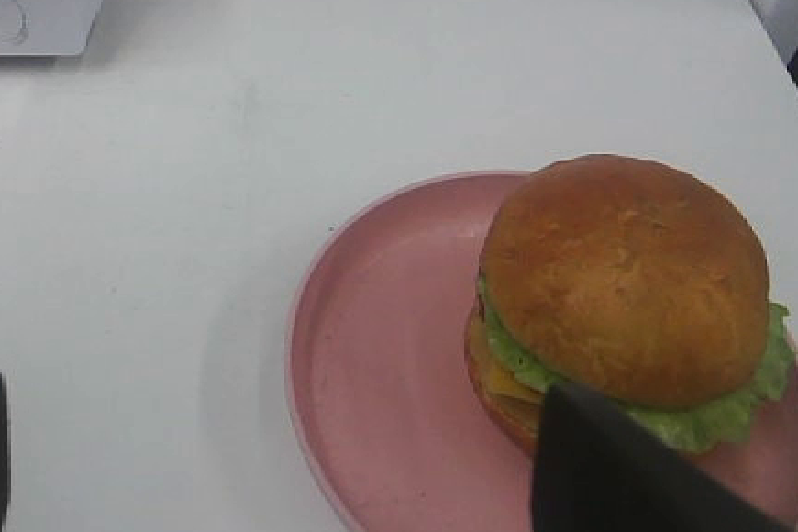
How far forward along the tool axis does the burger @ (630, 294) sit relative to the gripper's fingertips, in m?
0.174 m
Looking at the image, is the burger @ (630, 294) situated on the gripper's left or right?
Right
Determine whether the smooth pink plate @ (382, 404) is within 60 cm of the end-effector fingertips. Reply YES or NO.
YES
